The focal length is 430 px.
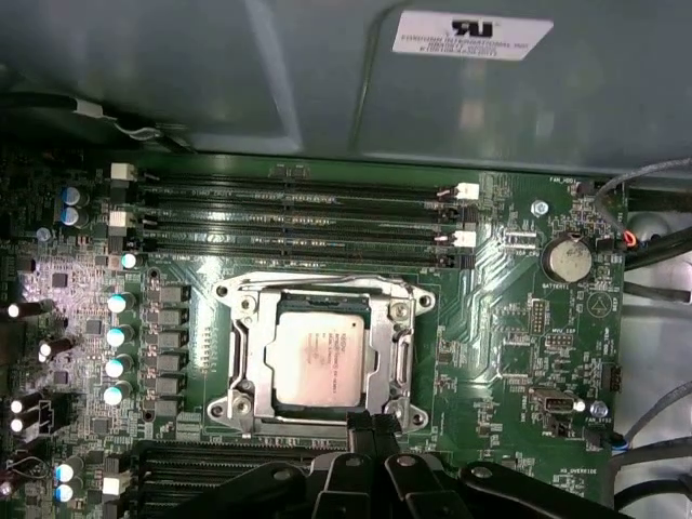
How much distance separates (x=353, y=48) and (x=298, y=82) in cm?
2.6

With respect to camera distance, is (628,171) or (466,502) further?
(628,171)

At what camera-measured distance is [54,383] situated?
0.195m

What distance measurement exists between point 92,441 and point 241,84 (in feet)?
0.577

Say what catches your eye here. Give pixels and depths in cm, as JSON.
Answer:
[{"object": "grey-tan square cpu", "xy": [315, 351], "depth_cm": 19.2}, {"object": "thin silver cpu cover", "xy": [402, 349], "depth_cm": 19.4}]

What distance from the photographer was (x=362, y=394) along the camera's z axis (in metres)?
0.195

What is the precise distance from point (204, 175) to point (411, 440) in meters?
0.157

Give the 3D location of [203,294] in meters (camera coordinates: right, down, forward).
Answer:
(-0.066, 0.013, 0.197)

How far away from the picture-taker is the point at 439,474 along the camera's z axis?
10.5cm

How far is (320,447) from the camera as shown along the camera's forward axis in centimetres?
19.9

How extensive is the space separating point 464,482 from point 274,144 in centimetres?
15.2

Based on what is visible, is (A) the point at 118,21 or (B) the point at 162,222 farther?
(B) the point at 162,222

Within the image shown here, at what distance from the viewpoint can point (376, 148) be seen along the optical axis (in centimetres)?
18.3

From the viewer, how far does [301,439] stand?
0.652 feet

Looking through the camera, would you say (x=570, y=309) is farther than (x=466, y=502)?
Yes

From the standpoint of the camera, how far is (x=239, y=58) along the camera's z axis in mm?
110

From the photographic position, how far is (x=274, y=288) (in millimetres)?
194

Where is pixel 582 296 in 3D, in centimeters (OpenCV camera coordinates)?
(11.3, 1.5, 20.4)
